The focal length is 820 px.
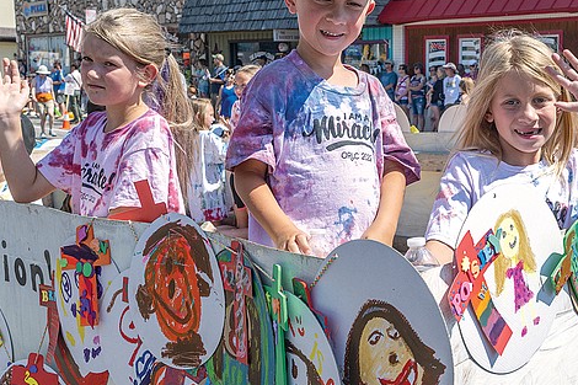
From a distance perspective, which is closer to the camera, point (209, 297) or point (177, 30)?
point (209, 297)

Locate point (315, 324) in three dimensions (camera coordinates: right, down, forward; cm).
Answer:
(5, 24, 153)

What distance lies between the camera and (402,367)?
4.58ft

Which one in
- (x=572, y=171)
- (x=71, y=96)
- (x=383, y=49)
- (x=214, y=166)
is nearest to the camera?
(x=572, y=171)

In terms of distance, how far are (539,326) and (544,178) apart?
0.44m

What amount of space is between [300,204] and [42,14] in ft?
110

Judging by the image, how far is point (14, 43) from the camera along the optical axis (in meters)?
53.8

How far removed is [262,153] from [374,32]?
18.5 metres

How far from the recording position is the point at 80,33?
3212 millimetres

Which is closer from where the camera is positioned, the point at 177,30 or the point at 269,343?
the point at 269,343

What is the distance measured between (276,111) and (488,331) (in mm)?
1002

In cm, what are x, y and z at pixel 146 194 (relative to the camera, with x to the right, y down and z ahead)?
(-43, 1, 268)

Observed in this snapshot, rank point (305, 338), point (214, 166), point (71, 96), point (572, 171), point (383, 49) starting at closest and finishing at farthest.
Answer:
point (305, 338), point (572, 171), point (214, 166), point (383, 49), point (71, 96)

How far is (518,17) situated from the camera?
1635 centimetres

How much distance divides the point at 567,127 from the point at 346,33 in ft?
2.23

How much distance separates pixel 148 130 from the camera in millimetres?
2848

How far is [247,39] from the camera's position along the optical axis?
2471 cm

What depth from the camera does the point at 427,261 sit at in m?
1.62

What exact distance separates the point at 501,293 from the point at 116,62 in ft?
5.59

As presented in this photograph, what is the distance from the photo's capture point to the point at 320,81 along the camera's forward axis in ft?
7.79

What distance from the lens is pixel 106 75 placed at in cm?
282

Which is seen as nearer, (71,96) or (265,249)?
(265,249)

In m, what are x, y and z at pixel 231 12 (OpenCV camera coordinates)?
(-1.50, -5.01, 23.67)
